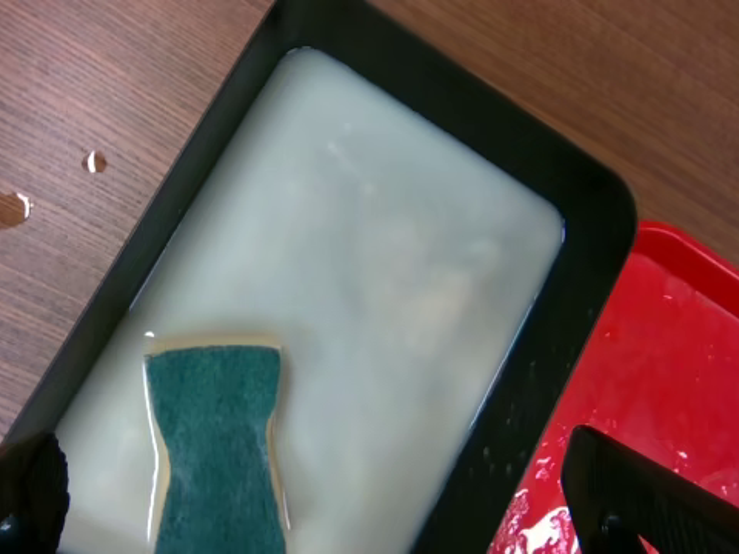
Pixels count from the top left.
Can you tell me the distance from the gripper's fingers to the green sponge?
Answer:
0.108 m
